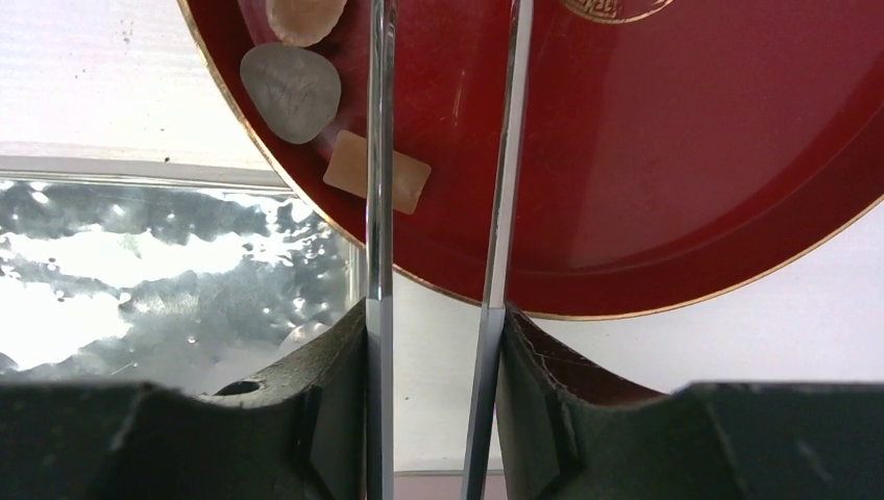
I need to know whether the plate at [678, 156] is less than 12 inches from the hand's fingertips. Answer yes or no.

yes

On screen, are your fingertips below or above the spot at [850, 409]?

above

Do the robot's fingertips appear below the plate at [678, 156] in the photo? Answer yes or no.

yes

